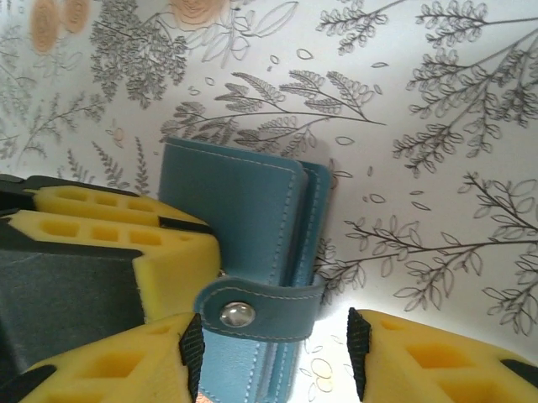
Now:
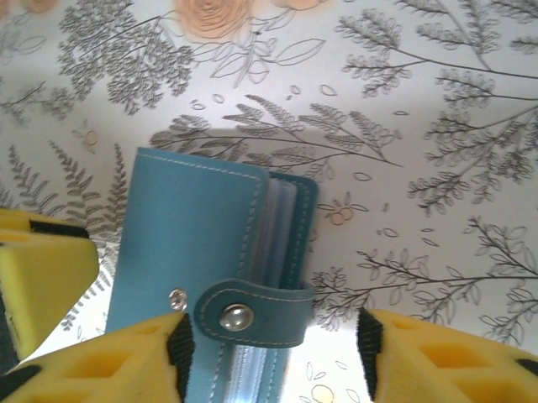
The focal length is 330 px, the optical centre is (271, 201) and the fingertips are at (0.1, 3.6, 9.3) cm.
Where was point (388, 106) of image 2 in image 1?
[366, 59]
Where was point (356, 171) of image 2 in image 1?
[337, 136]
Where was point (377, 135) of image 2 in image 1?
[357, 93]
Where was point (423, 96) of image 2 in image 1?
[403, 41]
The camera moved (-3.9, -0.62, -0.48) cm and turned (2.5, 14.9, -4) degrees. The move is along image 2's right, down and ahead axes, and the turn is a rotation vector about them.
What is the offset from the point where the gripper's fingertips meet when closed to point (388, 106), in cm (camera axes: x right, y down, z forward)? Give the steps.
Same point in image 1: (366, 59)
Lens distortion: small
Without the rotation = (366, 59) rotated by (-2.5, -14.9, 4) degrees = (285, 85)
Disparity in x = 285 - 388 = -103 px
Pixels from centre = 285 - 271 = 14 px
Depth = (focal length · move right - pixels from centre · move ahead) / disparity = (330 · (-3.9) - 14 · (-0.48)) / (-103) = (-1287 - (-6.72)) / (-103) = -1280.28 / (-103) = 12.4 cm
Right of the camera = (x - centre x) · depth / focal length = (388 - 271) · 12.4 / 330 = 4.4 cm
Down from the camera = (y - centre y) · depth / focal length = (106 - 201) · 12.4 / 330 = -3.6 cm
From the fingertips = (right, down, depth) - fingertips = (4.4, -3.6, 12.4) - (0.1, 3.6, 9.3) = (4.3, -7.2, 3.1) cm
Between the fingers? no
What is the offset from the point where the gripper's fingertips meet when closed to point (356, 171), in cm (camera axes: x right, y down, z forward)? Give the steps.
Same point in image 1: (337, 136)
Lens distortion: small
Without the rotation = (337, 136) rotated by (-2.5, -14.9, 4) degrees = (254, 154)
Disparity in x = 254 - 356 = -102 px
Pixels from centre = 254 - 271 = -17 px
Depth = (focal length · move right - pixels from centre · move ahead) / disparity = (330 · (-3.9) - (-17) · (-0.48)) / (-102) = (-1287 - 8.16) / (-102) = -1295.16 / (-102) = 12.7 cm
Right of the camera = (x - centre x) · depth / focal length = (356 - 271) · 12.7 / 330 = 3.3 cm
Down from the camera = (y - centre y) · depth / focal length = (171 - 201) · 12.7 / 330 = -1.2 cm
From the fingertips = (right, down, depth) - fingertips = (3.3, -1.2, 12.7) - (0.1, 3.6, 9.3) = (3.2, -4.8, 3.4) cm
Between the fingers? no
